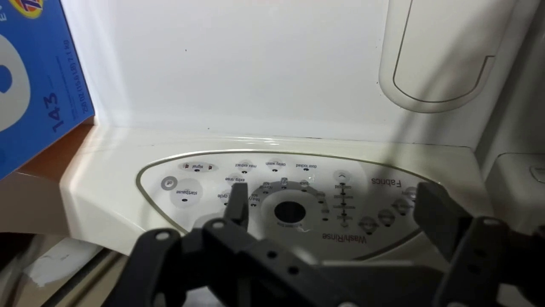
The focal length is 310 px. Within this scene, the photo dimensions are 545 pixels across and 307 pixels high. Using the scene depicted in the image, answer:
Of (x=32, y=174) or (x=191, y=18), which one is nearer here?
(x=191, y=18)

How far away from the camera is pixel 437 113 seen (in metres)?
0.374

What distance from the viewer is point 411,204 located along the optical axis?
1.132 ft

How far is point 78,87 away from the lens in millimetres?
363

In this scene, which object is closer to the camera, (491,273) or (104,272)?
(491,273)

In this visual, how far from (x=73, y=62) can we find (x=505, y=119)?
0.498 metres

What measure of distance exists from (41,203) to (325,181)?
34.6cm

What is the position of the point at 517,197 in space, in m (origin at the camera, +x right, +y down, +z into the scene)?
(0.242, 0.042, 0.313)

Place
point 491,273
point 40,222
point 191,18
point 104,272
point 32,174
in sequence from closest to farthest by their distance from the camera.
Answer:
point 491,273, point 191,18, point 32,174, point 40,222, point 104,272

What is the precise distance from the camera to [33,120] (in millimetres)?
301

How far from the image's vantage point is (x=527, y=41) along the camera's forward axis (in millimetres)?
328

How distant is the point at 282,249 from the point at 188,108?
0.326 m

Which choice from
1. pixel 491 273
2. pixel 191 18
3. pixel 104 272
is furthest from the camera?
pixel 104 272

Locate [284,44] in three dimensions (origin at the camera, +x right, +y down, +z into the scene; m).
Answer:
(0.011, -0.121, 0.343)

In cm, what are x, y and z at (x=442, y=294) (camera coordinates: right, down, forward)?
(4.0, 3.3, 7.4)

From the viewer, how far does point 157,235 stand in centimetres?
10.6

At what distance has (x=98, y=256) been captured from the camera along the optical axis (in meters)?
0.610

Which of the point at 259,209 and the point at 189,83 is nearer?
the point at 259,209

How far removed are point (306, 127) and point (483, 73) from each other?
0.203 m

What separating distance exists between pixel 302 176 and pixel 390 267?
0.892ft

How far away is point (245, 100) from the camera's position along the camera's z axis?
380 millimetres

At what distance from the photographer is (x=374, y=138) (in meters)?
0.398

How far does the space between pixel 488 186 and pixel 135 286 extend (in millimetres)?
407
